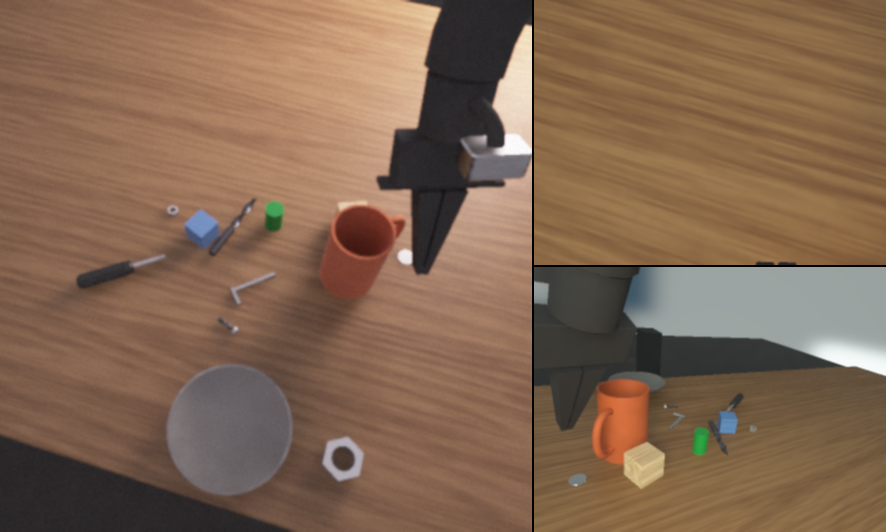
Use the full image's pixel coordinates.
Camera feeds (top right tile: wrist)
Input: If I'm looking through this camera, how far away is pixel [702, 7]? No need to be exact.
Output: Close to 28 cm.
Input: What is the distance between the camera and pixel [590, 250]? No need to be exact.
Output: Depth: 24 cm.
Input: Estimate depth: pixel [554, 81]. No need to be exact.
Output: Estimated at 27 cm.
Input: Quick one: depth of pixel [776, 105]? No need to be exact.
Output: About 25 cm.
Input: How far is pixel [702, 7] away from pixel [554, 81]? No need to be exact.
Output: Somewhere around 10 cm.
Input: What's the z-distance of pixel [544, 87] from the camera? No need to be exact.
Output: Roughly 27 cm from the viewpoint.
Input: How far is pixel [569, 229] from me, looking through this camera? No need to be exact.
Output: Roughly 24 cm from the viewpoint.
